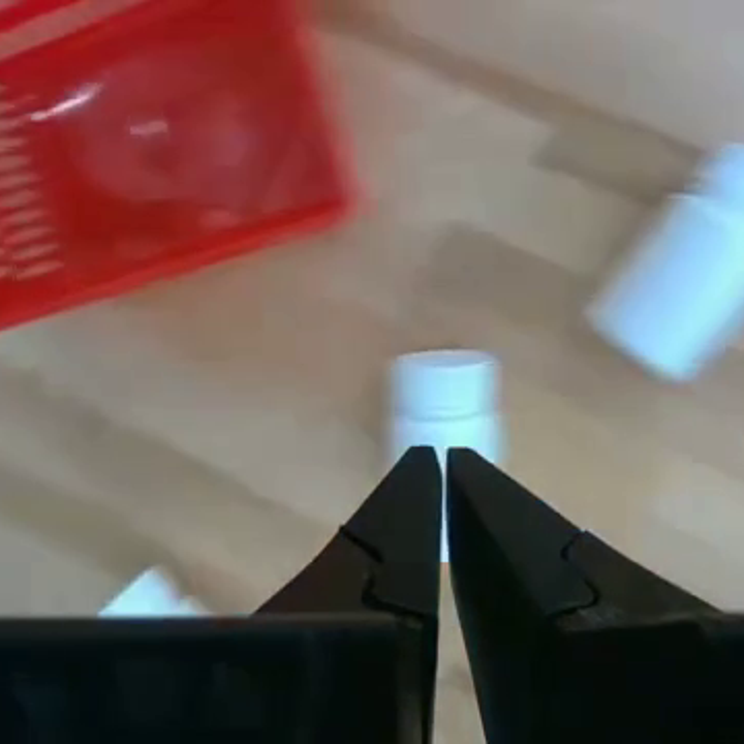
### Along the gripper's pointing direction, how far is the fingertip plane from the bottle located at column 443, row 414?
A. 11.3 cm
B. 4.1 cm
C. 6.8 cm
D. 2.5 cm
A

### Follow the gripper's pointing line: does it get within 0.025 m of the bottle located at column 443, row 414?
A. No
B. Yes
A

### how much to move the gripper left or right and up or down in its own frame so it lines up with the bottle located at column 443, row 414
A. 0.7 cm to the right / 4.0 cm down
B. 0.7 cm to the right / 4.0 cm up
A

